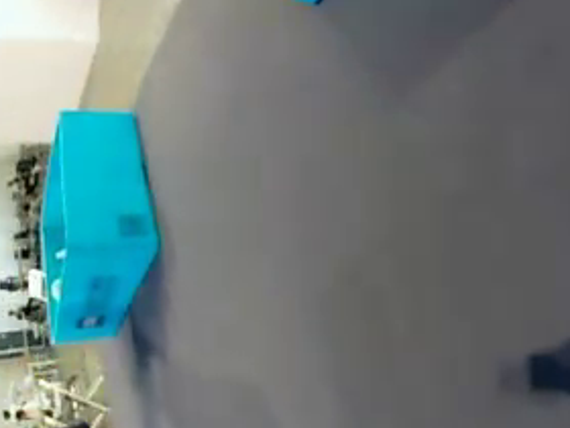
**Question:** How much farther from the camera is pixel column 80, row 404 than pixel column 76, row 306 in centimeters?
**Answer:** 333.4 cm

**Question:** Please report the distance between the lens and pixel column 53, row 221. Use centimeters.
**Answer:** 89.5 cm

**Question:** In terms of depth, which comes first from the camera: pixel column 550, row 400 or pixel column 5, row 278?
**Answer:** pixel column 550, row 400

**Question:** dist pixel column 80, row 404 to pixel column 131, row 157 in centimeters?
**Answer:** 441.5 cm

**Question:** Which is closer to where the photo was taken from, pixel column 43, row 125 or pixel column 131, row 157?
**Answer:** pixel column 131, row 157

